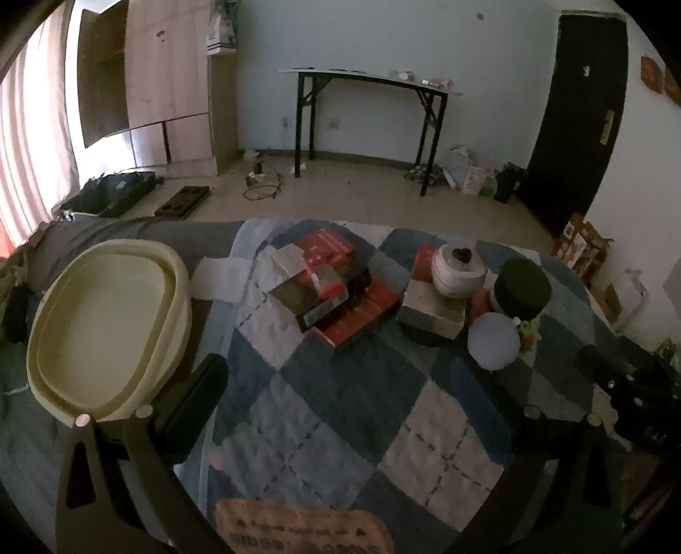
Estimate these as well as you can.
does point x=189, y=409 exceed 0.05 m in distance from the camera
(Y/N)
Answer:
Y.
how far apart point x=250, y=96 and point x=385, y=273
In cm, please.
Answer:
199.7 cm or so.
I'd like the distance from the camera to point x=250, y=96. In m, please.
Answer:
I'd say 1.564 m.
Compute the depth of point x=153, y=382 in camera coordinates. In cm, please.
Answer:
18.7 cm.
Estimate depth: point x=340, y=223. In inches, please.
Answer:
Approximately 16.1 in.
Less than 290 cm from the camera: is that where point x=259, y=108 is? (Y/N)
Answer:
Y.
